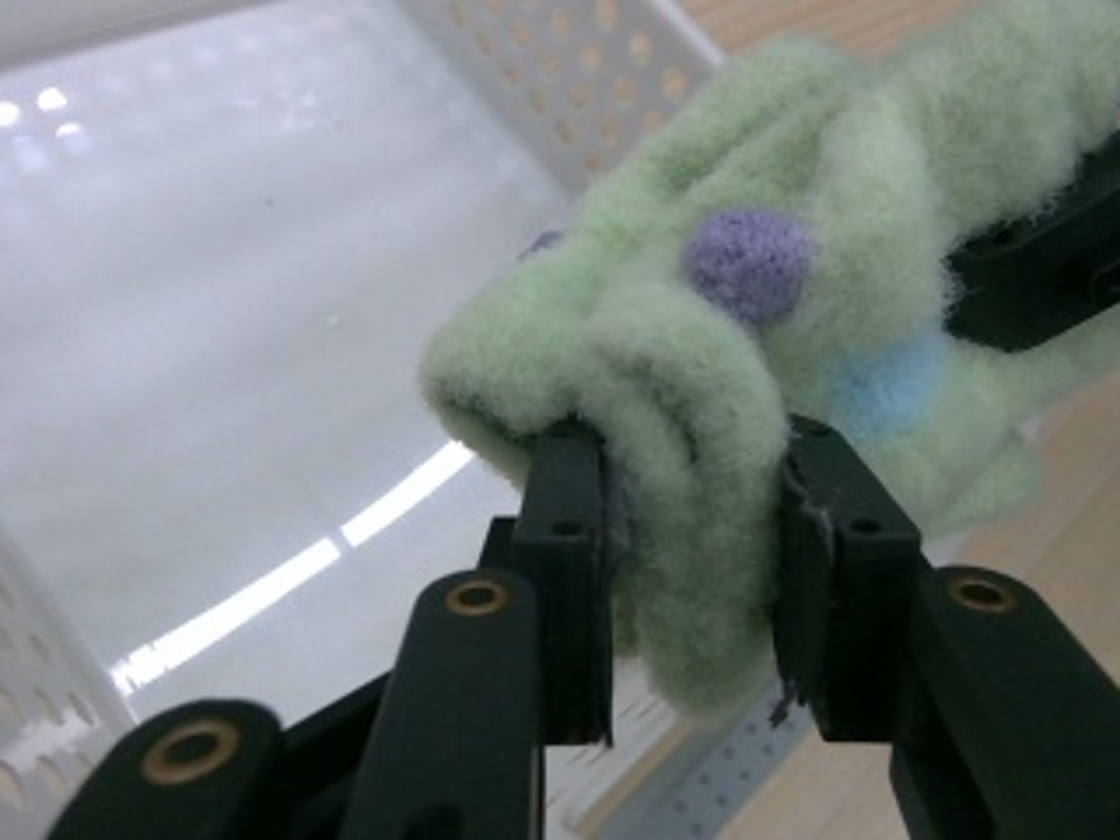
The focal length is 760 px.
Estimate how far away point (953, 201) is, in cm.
10.4
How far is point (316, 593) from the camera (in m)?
0.195
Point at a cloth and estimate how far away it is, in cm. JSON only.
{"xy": [708, 351], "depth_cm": 8.4}
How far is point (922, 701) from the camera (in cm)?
6.8
